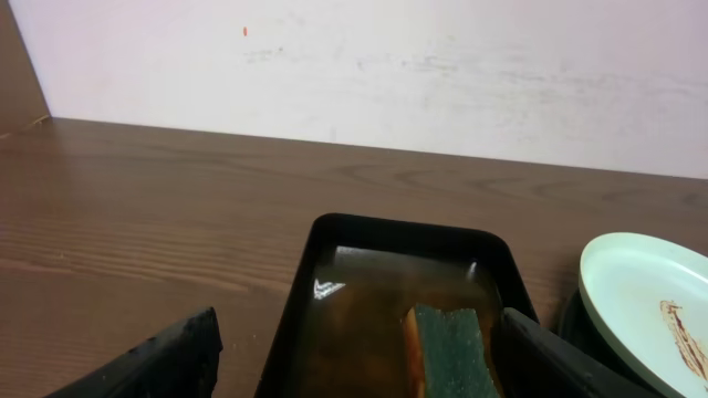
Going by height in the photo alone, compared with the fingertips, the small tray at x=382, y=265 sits higher.
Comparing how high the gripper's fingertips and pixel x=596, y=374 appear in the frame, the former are higher.
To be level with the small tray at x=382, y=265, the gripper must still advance 21.7cm.
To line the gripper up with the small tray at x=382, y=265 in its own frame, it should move 2.5cm right and 14.1cm down.
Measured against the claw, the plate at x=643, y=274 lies right.
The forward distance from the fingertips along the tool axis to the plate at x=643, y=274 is 20.5cm.
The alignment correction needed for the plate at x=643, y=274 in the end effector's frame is 27.5cm right and 14.3cm down.
